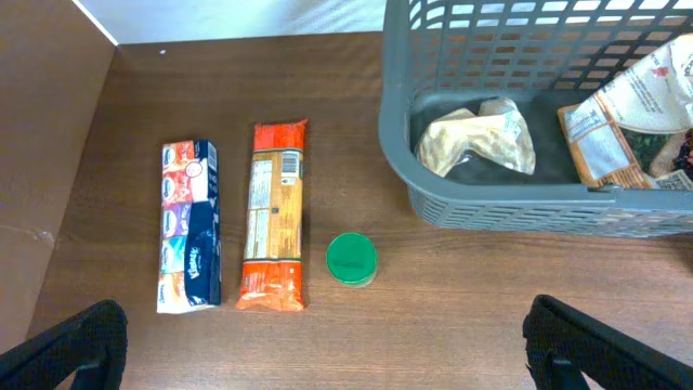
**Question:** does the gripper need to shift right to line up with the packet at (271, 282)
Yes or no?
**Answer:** no

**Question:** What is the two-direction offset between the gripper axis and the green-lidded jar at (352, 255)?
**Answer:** 1 cm to the right / 20 cm down

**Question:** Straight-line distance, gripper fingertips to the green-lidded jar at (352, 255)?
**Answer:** 36 cm

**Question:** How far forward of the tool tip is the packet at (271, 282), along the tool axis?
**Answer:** 33 cm

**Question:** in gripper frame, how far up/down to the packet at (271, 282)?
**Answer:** 26 cm down

